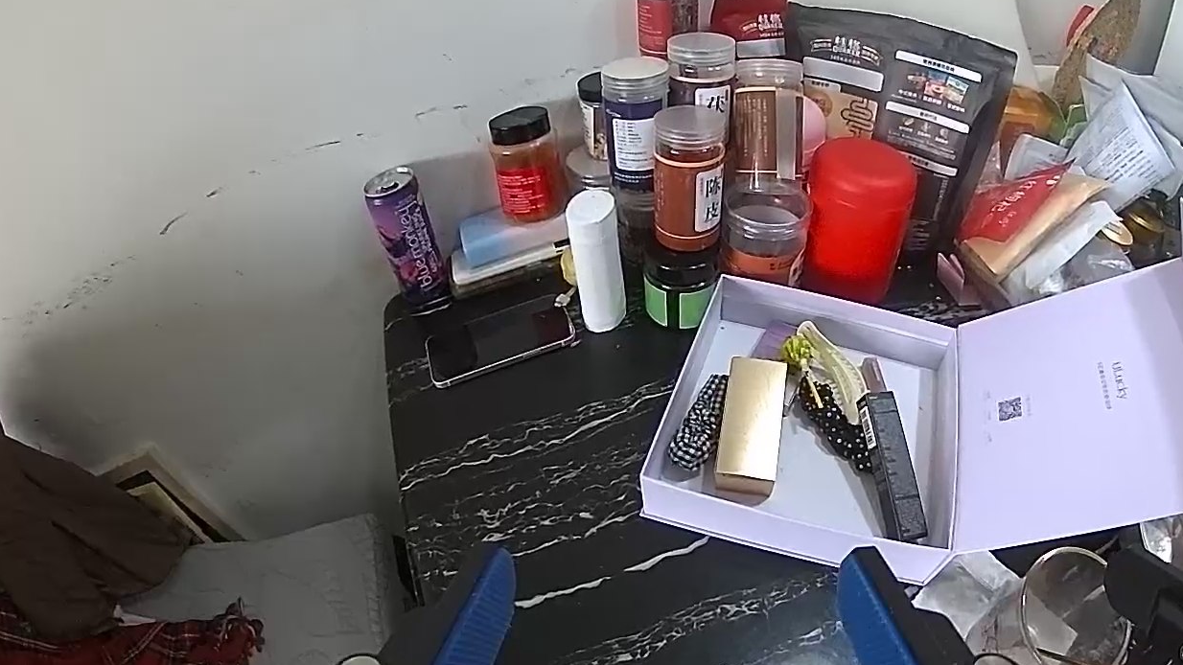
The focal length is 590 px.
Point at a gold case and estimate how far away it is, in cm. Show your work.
Pixel: (753, 427)
Endpoints: (720, 423), (780, 431)
Size in pixels = √((780 - 720)² + (431 - 423)²) = 61 px
Physical size ≈ 4.5 cm
Distance from the camera = focal length × physical size / size in pixels = 590 × 4.5 / 61 = 43.5 cm
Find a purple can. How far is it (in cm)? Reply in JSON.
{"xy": [405, 234], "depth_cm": 52.1}
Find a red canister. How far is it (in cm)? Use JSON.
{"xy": [860, 219], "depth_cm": 48.7}
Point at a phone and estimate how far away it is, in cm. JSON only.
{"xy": [500, 341], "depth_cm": 54.7}
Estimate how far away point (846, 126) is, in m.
0.54
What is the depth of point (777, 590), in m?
0.40
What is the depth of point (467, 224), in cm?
57.7
